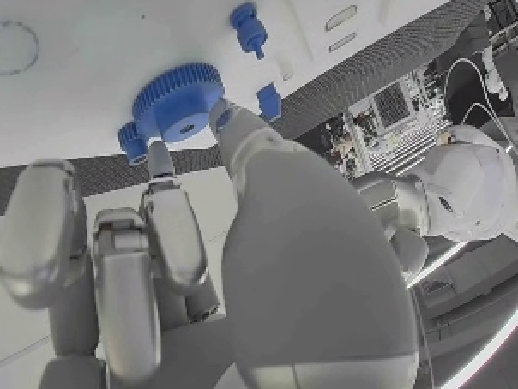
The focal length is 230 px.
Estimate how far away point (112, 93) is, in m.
0.114
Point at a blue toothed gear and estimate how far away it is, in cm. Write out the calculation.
Position in the image: (174, 107)
Endpoints: (135, 125), (222, 82)
Apparent span = √((222 − 135)² + (125 − 82)²) = 97 px
Actual span ≈ 5.8 cm
Depth = focal length × actual span / apparent span = 230 × 5.8 / 97 = 13.8 cm
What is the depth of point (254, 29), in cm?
10.3
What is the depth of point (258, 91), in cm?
21.5
